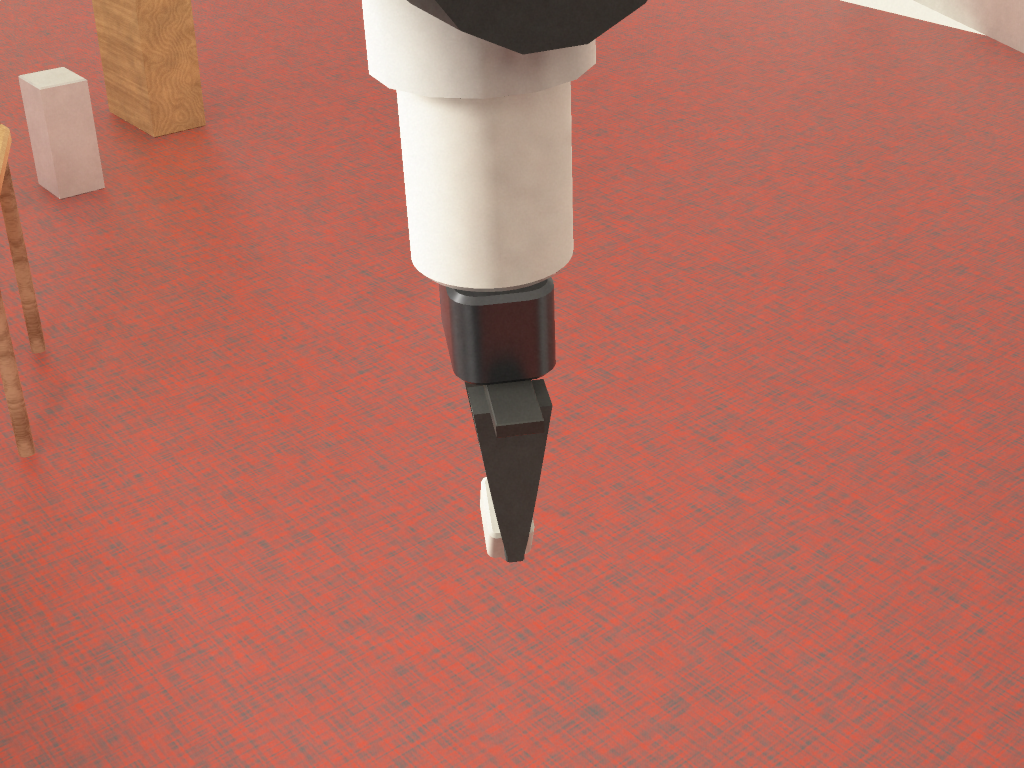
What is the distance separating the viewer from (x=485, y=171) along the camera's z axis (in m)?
0.45

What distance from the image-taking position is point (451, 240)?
0.47m

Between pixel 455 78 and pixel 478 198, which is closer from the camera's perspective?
pixel 455 78

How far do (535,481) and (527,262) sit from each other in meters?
0.09

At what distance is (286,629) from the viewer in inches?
73.05

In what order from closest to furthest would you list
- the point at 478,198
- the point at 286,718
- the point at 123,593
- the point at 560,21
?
the point at 560,21 → the point at 478,198 → the point at 286,718 → the point at 123,593

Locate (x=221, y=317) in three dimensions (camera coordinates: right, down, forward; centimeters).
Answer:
(-60.0, -13.7, 268.7)

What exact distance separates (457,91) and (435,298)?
2.35 meters

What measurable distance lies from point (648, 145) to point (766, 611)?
1954mm

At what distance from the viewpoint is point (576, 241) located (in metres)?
3.02

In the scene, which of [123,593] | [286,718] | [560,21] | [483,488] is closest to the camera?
[560,21]

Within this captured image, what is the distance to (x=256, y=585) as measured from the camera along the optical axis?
6.365 ft

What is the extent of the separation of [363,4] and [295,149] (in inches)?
125.69

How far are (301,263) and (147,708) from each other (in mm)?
1384

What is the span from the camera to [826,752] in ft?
5.43

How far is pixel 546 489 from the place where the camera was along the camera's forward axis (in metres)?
2.16

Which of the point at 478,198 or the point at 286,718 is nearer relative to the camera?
the point at 478,198

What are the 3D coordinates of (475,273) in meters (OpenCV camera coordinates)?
(-0.013, -0.040, 0.469)

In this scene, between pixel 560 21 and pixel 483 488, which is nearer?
pixel 560 21

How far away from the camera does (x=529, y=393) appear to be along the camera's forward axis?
487 mm

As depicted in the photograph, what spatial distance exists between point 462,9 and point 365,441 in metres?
1.92

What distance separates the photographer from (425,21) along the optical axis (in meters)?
0.42

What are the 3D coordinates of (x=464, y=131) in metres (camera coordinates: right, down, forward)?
(-0.016, -0.086, 0.442)
